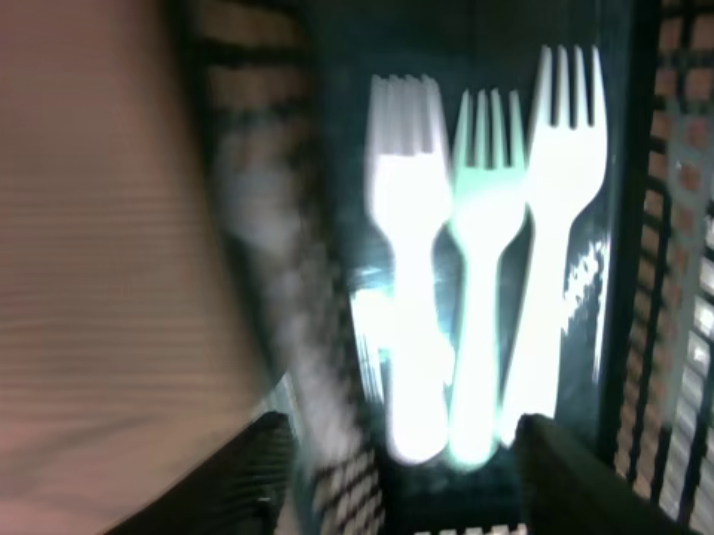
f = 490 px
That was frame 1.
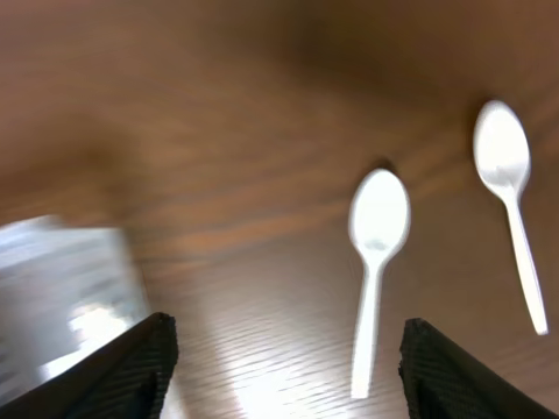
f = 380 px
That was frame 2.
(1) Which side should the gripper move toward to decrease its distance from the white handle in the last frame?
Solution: right
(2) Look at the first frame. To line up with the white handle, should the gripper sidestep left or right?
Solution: right
